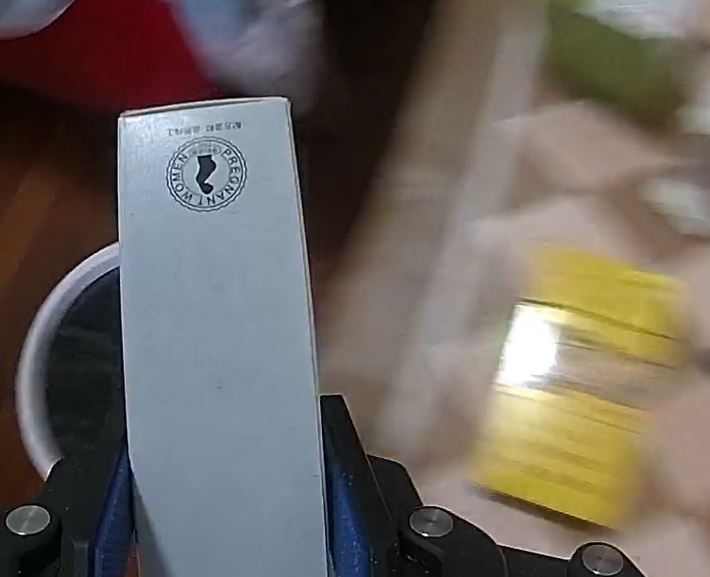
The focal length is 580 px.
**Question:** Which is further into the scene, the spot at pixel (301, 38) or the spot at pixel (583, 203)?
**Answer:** The spot at pixel (301, 38) is the more distant one.

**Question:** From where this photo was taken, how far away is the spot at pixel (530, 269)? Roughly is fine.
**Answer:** About 25 centimeters from the camera.

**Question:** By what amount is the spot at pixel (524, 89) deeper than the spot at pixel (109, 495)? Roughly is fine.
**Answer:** 20 centimeters farther.

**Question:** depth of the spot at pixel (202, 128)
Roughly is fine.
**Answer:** That's 11 centimeters.

